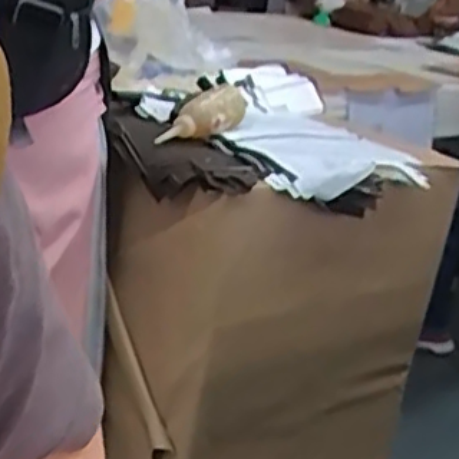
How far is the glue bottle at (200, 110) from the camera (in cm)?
112.4
